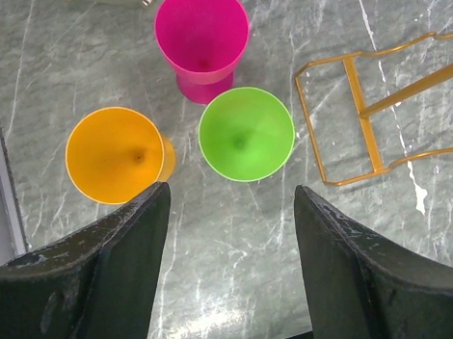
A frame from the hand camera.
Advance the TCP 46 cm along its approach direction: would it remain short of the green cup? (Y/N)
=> N
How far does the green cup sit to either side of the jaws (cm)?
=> right by 1.1 cm
